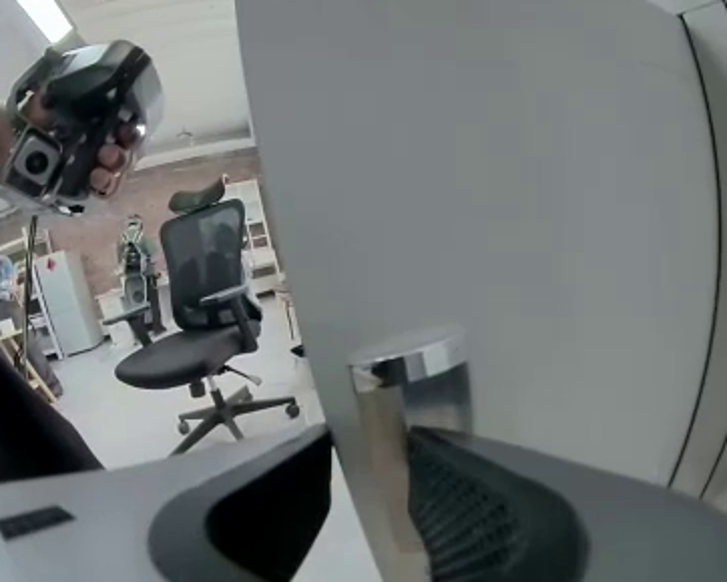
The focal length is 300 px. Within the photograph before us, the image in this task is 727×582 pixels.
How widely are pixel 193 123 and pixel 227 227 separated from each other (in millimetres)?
3681

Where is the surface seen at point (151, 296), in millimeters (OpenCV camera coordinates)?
(-2837, 77, 3640)

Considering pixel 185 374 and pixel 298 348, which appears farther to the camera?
pixel 298 348

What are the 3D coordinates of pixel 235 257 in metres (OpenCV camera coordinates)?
(-0.580, -0.149, 1.326)

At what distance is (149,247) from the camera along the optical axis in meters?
3.611

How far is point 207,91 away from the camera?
121.12 inches

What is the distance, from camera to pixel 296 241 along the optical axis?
10.5cm

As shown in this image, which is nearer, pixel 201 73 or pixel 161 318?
pixel 201 73

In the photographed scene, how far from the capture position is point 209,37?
84.16 inches

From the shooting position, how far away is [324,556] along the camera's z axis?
70.9 centimetres

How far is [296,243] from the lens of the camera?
106 mm

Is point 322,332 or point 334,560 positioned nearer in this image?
point 322,332

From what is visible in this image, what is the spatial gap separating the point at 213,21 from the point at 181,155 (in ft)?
8.358

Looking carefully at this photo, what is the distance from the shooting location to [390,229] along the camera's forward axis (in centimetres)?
10.7

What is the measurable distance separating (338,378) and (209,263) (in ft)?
4.731

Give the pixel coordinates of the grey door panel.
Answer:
(472, 155)

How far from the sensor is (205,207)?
137.6 cm

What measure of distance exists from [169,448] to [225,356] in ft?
2.465
